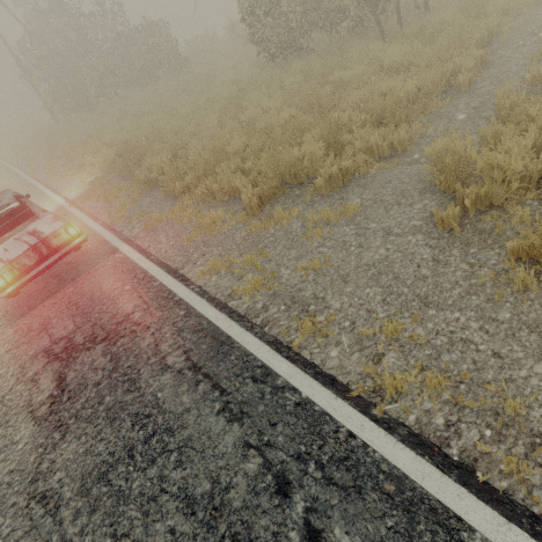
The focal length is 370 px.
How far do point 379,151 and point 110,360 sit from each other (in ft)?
18.9

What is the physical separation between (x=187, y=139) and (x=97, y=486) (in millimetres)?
10473

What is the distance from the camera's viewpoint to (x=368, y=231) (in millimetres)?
5074

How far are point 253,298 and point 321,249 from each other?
3.87 feet

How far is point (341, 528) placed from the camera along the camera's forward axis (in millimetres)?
2288

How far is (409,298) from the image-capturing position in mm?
3882

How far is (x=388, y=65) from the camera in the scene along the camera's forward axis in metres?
9.76

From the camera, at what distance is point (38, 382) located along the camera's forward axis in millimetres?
4738

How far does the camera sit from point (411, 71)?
8.92 metres

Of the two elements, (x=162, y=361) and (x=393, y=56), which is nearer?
(x=162, y=361)

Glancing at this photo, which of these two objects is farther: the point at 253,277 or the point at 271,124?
the point at 271,124

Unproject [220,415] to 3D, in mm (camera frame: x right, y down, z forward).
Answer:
(-465, 1352, 3356)

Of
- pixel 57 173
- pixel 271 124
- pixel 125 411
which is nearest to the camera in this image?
pixel 125 411

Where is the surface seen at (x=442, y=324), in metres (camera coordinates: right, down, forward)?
(1.65, 0.53, 3.47)

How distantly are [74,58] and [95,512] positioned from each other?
29465 mm

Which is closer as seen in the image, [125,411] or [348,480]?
[348,480]

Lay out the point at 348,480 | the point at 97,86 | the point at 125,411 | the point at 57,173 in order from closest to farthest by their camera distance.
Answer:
1. the point at 348,480
2. the point at 125,411
3. the point at 57,173
4. the point at 97,86

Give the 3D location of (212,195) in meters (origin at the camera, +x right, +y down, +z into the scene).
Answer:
(-1.22, -1.57, 8.08)

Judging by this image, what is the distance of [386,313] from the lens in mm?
3839

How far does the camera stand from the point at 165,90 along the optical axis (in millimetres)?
21195

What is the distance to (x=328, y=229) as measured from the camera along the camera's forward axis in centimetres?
542

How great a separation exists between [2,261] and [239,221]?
3.92m

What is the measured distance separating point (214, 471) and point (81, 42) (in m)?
28.3
